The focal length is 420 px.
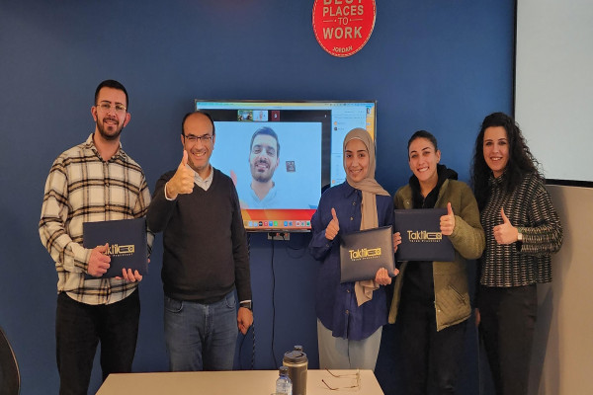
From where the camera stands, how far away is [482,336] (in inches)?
88.4

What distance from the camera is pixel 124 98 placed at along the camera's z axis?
2160mm

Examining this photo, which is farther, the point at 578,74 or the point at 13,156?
the point at 13,156

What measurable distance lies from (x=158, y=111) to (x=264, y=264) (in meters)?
1.28

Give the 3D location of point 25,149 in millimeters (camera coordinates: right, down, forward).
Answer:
(-1839, -325, 2859)

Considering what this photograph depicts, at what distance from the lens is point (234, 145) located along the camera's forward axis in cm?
278

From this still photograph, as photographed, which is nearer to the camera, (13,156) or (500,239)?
(500,239)

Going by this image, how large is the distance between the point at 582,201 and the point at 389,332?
144cm

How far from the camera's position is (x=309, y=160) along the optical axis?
9.17ft

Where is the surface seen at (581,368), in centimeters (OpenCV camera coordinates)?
(138, 83, 204)

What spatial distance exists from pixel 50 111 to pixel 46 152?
0.93ft

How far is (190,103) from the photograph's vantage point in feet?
9.43

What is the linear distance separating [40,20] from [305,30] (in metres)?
1.78

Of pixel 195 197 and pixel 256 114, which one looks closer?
pixel 195 197

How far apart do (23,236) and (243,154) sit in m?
1.62

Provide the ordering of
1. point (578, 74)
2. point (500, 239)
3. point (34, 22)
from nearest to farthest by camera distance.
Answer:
point (500, 239)
point (578, 74)
point (34, 22)

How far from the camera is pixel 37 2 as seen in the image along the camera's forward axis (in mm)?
2826

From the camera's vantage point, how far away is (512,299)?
6.78ft

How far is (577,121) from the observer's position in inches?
94.0

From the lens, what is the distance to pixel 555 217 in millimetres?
2033

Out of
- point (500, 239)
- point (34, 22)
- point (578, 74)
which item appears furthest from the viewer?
point (34, 22)

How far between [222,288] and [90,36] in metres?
1.98

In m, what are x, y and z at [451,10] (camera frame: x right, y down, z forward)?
(1.04, -1.26, 2.83)
